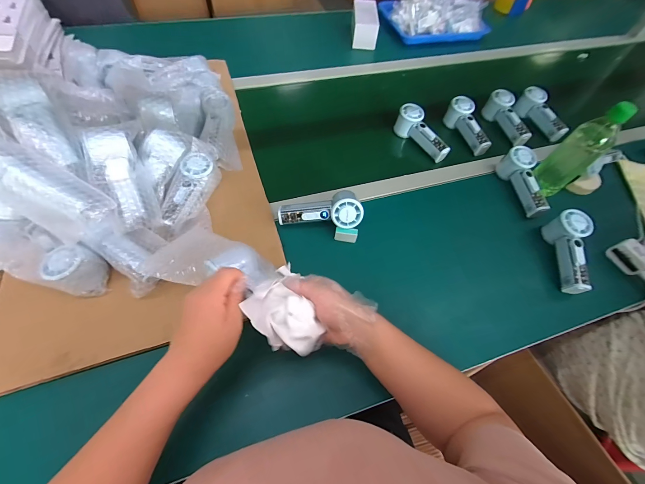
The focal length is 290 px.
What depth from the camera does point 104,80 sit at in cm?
66.4

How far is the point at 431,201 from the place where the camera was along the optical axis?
83.5 centimetres

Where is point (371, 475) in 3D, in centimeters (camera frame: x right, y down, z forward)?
(4.0, 19.2, 23.9)

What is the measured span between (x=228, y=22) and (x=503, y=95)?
3.398ft

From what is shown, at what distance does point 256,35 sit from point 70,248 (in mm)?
1108

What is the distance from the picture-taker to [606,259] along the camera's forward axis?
573 millimetres

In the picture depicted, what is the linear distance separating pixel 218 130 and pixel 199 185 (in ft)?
0.526

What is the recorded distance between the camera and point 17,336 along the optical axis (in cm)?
41.8

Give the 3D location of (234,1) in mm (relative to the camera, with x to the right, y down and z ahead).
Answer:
(-493, -1351, 1625)

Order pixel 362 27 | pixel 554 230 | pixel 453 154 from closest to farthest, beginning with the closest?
pixel 554 230 < pixel 453 154 < pixel 362 27

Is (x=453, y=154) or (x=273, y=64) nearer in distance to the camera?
(x=453, y=154)

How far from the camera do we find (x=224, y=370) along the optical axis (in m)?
0.454

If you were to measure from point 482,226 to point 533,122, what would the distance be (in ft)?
1.102

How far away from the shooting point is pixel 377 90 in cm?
70.2

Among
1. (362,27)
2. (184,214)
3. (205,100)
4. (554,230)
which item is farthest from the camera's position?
(362,27)

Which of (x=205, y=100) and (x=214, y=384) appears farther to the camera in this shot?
(x=205, y=100)

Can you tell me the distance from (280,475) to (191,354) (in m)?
0.147

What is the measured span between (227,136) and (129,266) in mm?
333

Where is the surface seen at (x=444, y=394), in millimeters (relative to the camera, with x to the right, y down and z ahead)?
(150, 188, 357)

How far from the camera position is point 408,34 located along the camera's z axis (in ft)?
3.034

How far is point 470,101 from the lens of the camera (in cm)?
68.5

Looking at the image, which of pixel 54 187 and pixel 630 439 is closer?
pixel 54 187

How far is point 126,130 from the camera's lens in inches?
18.50
